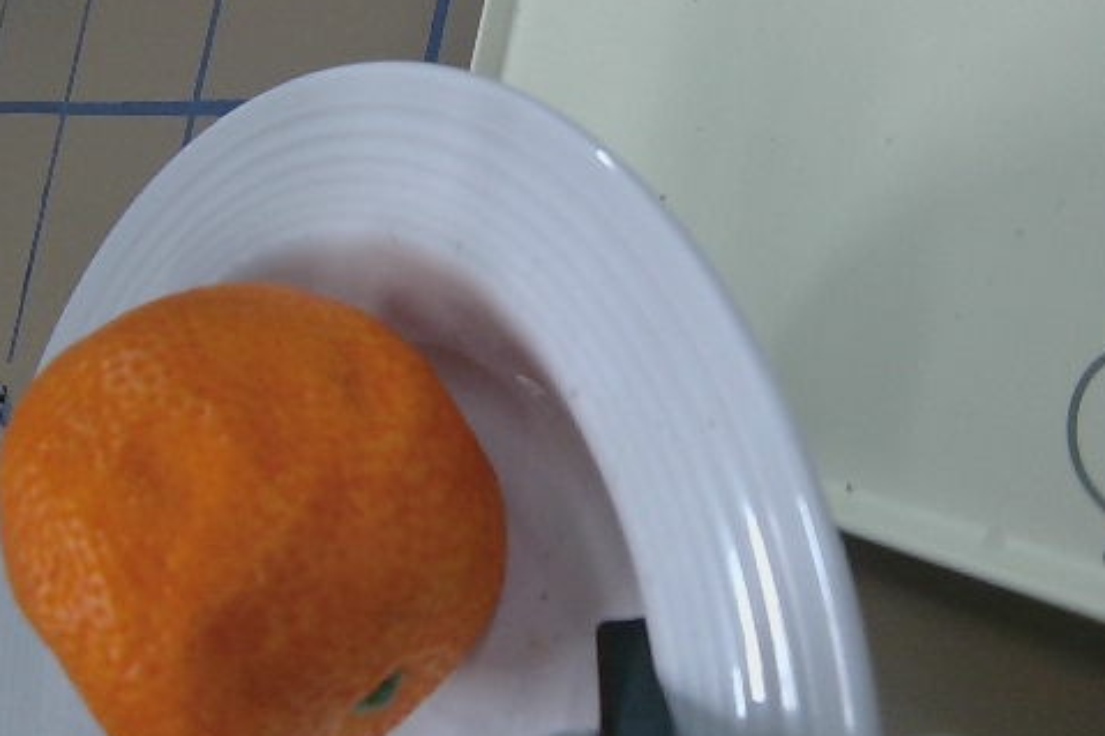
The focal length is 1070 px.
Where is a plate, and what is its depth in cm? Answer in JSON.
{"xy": [425, 194], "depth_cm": 15.9}
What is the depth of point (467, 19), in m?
0.452
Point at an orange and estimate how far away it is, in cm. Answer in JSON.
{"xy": [250, 511], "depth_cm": 14.5}
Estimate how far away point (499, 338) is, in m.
0.156
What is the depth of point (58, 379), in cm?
15.7
